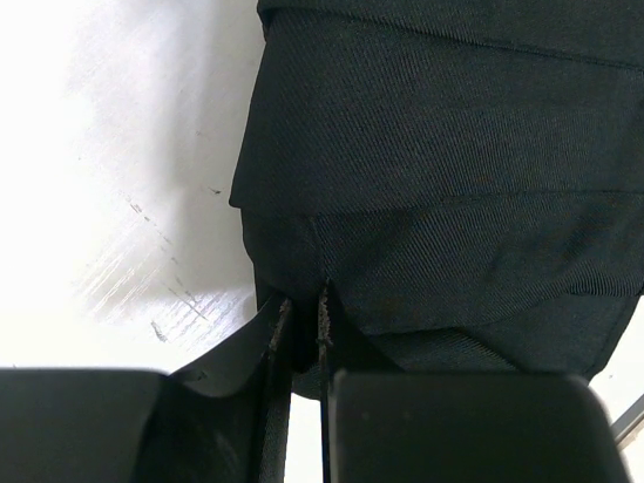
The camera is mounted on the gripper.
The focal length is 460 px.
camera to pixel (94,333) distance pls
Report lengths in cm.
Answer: about 13.9 cm
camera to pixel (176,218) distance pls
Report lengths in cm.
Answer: about 13.4 cm
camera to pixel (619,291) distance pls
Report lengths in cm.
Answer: about 20.3 cm
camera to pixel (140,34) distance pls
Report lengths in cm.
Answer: about 11.2 cm
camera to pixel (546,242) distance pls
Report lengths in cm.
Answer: about 18.0 cm
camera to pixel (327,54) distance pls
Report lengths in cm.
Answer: about 12.1 cm
